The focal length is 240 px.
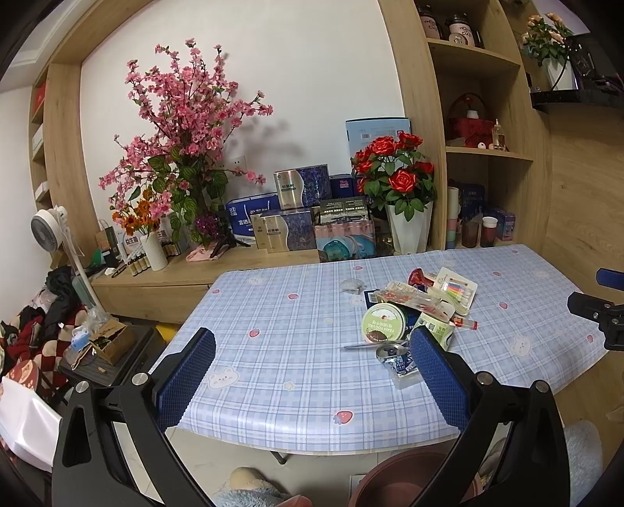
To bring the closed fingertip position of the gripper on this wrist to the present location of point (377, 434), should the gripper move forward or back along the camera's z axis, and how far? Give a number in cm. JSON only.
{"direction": "forward", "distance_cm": 14.8}

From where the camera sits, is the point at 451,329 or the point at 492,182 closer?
the point at 451,329

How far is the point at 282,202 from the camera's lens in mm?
952

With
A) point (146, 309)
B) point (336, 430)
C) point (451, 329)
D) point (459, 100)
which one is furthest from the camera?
point (146, 309)

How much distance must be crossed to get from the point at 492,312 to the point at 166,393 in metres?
0.611

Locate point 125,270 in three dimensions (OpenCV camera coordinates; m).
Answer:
(-1.146, 0.068, 1.166)

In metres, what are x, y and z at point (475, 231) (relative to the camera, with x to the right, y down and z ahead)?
(0.634, -0.109, 0.758)

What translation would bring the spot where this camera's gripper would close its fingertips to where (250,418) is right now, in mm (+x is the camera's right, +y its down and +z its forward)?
(-99, 228, 195)

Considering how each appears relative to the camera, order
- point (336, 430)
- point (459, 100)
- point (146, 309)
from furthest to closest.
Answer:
point (146, 309)
point (459, 100)
point (336, 430)

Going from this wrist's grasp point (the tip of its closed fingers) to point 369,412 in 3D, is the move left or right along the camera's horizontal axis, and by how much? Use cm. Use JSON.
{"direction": "right", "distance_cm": 9.3}

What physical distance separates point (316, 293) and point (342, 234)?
236mm

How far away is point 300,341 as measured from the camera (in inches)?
19.19

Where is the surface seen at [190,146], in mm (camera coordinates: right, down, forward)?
(-481, -451, 800)

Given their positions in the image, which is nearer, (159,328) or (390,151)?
(390,151)

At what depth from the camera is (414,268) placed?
0.678m

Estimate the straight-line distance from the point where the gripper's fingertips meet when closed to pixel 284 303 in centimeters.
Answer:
50.4

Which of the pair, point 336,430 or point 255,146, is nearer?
point 336,430

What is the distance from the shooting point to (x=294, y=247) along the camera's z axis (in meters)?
0.988

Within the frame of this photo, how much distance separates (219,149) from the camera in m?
0.900

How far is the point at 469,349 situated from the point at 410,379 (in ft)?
0.470

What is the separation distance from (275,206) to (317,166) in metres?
0.268

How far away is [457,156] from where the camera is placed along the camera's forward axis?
2.874 feet

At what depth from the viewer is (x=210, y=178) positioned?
0.991 m

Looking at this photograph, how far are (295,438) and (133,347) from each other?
0.895m

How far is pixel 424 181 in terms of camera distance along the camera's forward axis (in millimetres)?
661

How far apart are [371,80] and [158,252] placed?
1.314m

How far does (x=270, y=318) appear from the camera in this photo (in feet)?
1.890
